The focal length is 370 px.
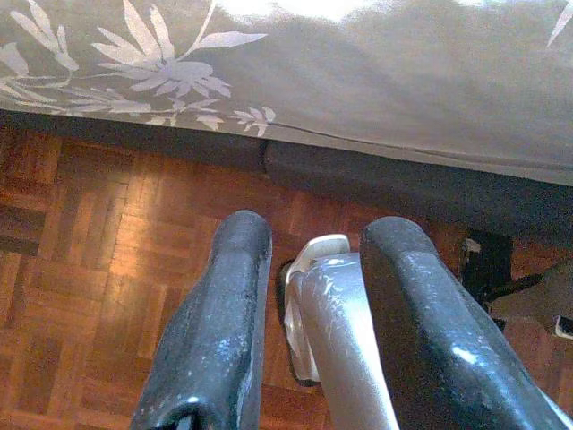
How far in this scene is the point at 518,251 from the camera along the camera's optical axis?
658mm

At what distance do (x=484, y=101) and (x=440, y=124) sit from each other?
35mm

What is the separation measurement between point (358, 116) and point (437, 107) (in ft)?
0.175

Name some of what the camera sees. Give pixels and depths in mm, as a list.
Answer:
- parquet floor (99,261): 666 mm

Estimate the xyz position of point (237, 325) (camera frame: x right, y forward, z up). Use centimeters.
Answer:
(-0.8, 5.8, -1.8)

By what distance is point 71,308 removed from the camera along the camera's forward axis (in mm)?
657

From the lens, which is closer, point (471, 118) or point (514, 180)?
point (471, 118)

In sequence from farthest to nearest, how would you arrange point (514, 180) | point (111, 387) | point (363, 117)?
point (111, 387) → point (514, 180) → point (363, 117)

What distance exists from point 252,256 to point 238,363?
0.024 m

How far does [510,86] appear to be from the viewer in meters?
0.207

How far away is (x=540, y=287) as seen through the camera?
44.8 centimetres

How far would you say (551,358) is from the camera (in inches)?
26.03

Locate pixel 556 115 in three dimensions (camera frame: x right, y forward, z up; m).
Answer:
(0.168, 0.223, 0.061)

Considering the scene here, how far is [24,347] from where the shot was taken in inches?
25.64

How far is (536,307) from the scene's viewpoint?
1.476 ft

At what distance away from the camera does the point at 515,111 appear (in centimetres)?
22.5

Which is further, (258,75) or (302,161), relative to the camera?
(302,161)

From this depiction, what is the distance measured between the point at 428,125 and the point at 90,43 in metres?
0.228
